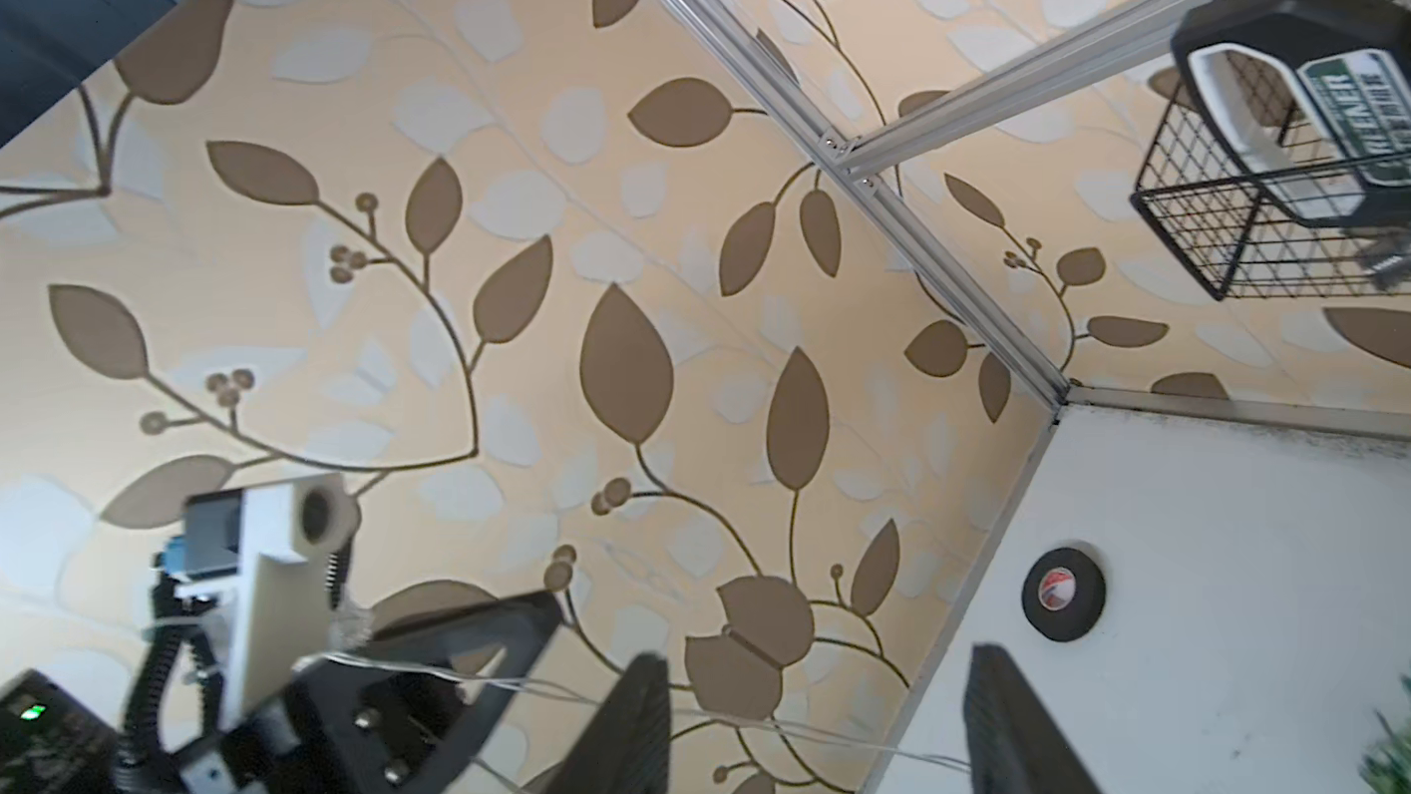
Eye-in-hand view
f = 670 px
60 millimetres wide hole, the black tape roll at x=1062, y=593 pass or not
Write 1 for yes and 0 for no.
0
